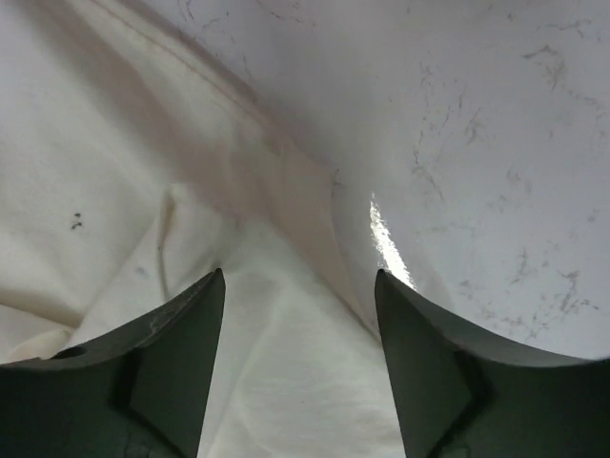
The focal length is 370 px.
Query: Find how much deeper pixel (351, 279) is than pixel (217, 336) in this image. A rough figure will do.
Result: Depth difference is 51 millimeters.
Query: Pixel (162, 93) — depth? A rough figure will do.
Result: I'd estimate 161 millimeters.
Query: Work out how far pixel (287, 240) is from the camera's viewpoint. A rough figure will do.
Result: Roughly 173 millimeters.
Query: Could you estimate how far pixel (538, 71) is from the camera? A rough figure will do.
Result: About 159 millimeters from the camera.
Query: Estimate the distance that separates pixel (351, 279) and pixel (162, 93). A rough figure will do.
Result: About 123 millimeters, straight-line.
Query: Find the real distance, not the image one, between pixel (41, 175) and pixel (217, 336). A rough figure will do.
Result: I'd say 114 millimeters.
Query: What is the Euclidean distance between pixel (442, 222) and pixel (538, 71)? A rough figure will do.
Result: Looks like 76 millimeters.
